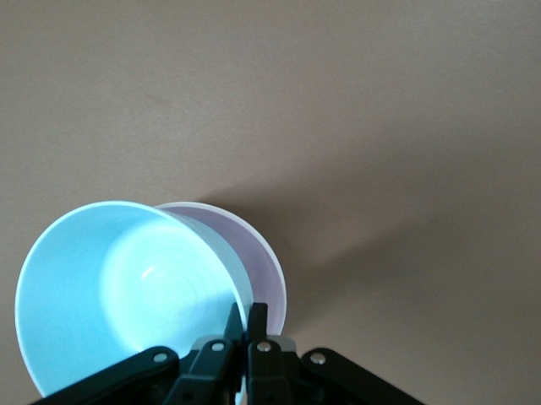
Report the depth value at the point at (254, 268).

0.237 meters

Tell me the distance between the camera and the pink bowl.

0.236 meters

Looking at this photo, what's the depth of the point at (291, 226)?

0.237 meters

